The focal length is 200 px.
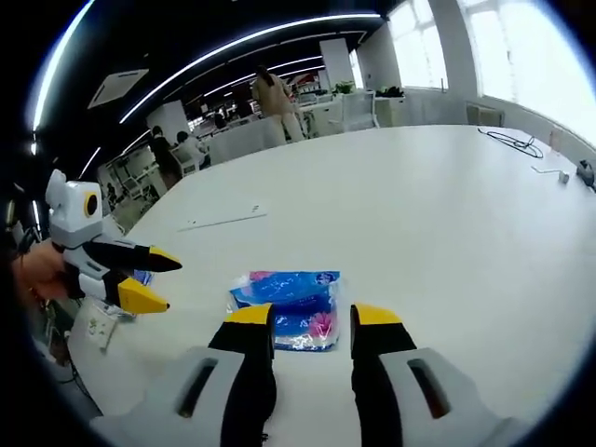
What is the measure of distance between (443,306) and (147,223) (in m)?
0.938

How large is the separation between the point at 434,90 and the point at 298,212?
10.612 ft

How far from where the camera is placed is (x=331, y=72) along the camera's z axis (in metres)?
4.416

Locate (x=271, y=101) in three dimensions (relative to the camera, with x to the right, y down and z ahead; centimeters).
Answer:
(-46.1, -144.5, 212.3)

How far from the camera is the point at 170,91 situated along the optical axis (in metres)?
3.655

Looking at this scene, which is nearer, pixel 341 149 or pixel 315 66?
pixel 341 149

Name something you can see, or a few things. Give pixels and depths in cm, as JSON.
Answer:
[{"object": "pack", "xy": [289, 296], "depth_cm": 22.1}, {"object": "strip", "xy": [228, 221], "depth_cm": 44.6}]

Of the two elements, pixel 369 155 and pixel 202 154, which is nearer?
pixel 369 155

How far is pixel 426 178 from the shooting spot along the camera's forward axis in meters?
0.402

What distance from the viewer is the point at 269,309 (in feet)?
0.315

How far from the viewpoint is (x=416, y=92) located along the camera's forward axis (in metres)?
2.390

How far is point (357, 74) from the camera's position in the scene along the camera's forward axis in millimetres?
4572

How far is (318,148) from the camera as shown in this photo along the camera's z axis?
2.467 feet

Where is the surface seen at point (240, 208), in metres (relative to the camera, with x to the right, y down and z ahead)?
(-0.175, -0.025, 0.487)

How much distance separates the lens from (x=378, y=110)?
8.510ft

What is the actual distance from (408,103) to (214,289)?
336.0 cm

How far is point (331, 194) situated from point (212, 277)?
300mm

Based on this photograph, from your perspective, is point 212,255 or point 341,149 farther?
point 341,149
